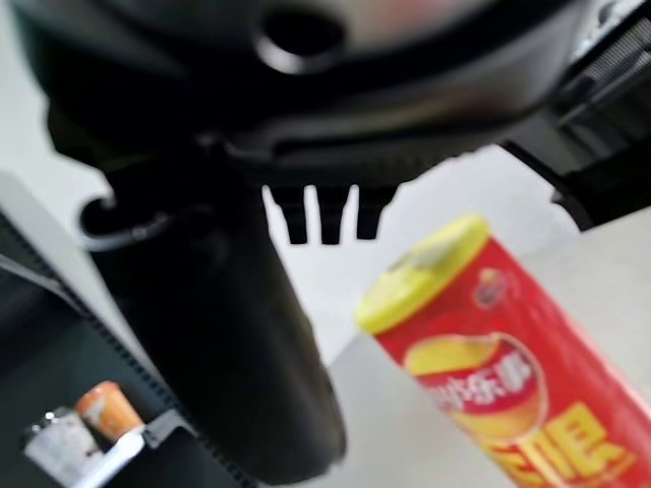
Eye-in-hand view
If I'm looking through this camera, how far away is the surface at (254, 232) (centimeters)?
6.5 cm

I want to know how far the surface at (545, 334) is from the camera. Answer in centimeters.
11.4 cm

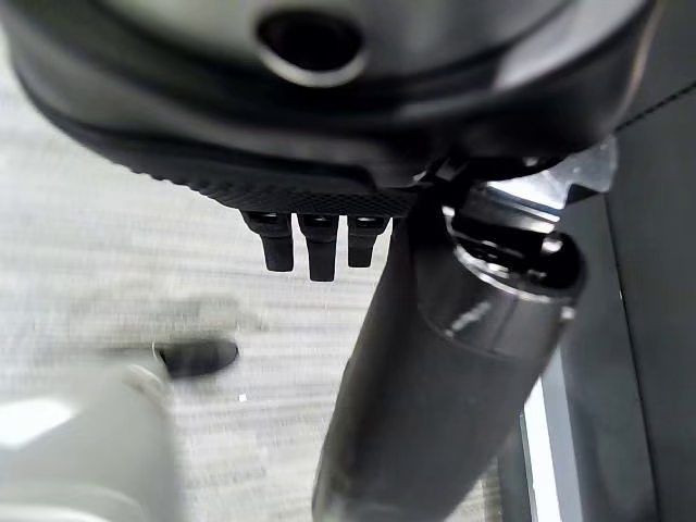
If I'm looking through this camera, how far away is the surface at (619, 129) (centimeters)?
73.5 cm

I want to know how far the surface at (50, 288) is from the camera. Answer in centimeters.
47.9 cm

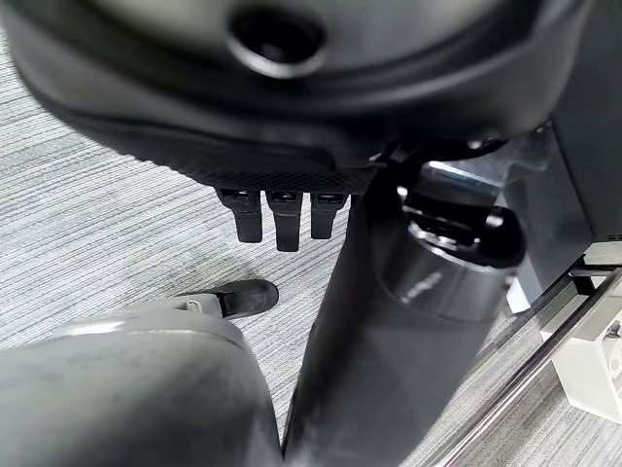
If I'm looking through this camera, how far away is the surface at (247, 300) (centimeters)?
55.3 cm

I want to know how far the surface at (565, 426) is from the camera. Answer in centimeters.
91.0 cm

